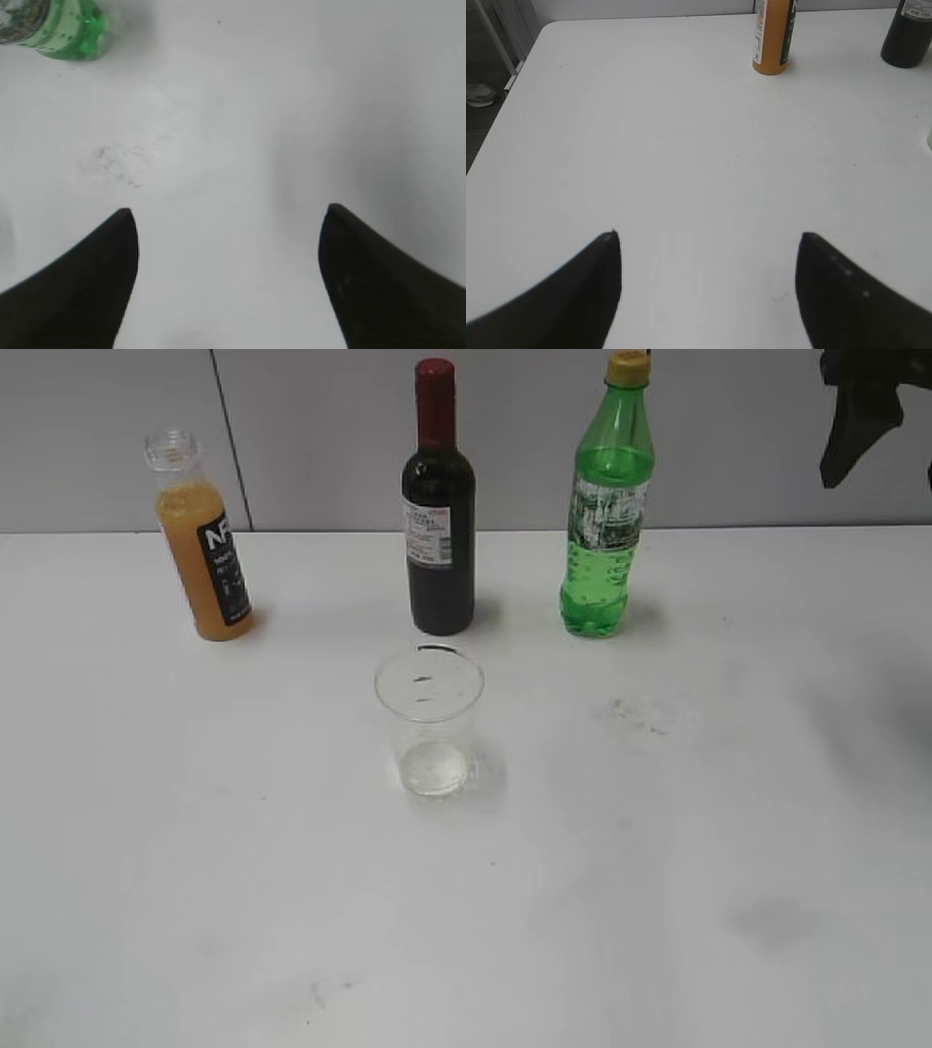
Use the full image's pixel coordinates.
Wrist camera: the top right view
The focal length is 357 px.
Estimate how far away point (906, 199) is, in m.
0.38
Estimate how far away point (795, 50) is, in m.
0.57
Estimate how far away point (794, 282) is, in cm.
32.3
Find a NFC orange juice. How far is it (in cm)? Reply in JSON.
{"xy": [774, 36], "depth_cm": 48.7}
